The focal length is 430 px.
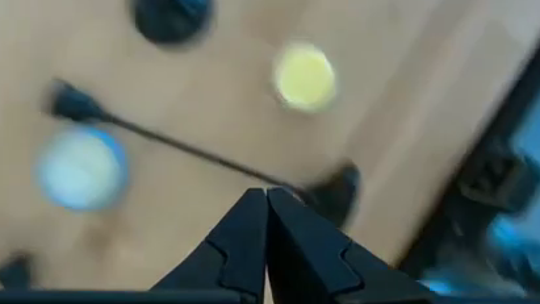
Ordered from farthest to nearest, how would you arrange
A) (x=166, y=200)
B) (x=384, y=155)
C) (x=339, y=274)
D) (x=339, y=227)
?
(x=384, y=155) > (x=166, y=200) > (x=339, y=227) > (x=339, y=274)

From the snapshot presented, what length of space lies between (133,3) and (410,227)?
303 mm

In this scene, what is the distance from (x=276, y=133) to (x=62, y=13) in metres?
0.202

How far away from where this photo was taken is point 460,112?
1.300 ft

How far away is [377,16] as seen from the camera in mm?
377

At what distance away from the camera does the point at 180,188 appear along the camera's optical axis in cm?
34.7

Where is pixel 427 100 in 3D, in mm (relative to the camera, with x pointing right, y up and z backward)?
(137, 46, -389)

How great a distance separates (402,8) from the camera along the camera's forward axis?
1.252 ft

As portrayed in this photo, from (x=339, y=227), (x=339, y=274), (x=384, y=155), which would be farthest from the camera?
(x=384, y=155)

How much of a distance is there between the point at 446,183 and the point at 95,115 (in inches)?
12.06

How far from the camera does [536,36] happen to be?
1.344 feet

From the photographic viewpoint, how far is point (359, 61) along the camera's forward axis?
1.230ft

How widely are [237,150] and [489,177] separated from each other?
205 mm

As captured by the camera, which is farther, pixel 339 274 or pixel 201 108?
pixel 201 108

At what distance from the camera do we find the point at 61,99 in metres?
0.304

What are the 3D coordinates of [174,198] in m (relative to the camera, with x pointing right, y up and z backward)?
(-0.080, -0.038, -0.346)

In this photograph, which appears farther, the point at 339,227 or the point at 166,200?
the point at 166,200

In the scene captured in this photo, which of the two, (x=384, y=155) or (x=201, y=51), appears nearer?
(x=201, y=51)

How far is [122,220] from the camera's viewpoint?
338 mm

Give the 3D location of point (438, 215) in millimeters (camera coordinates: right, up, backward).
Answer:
(146, -55, -393)

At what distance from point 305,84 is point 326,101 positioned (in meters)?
0.047

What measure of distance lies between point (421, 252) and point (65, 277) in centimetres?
30.2

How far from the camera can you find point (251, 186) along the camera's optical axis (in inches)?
14.14
